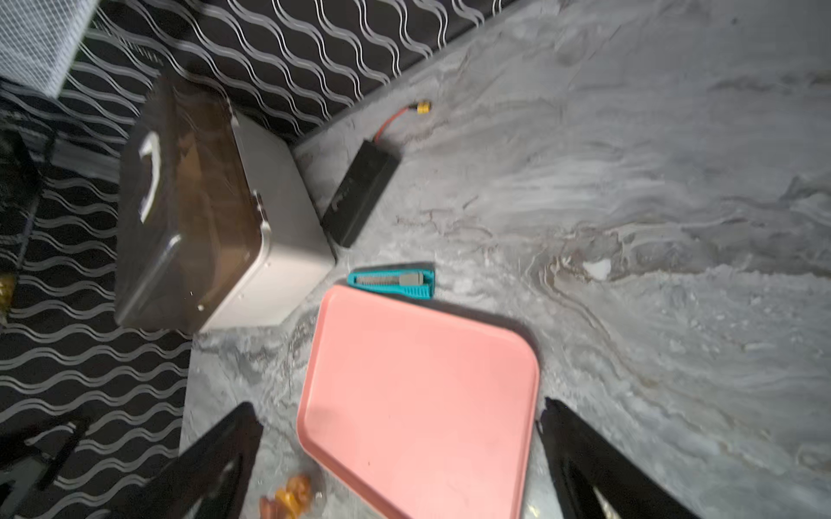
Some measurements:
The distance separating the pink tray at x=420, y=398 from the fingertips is 26 cm.
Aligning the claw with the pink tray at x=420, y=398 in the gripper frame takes 2 cm right and 20 cm down.
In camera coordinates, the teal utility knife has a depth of 36 cm.
